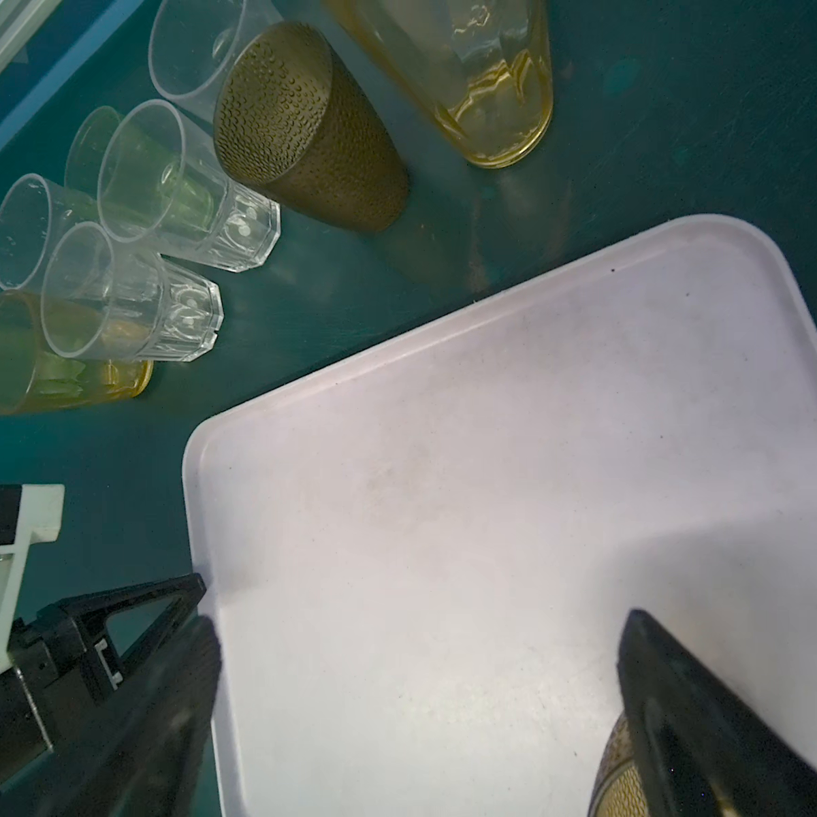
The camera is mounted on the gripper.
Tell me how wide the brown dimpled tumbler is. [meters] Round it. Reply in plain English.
Best guess: 0.07 m.
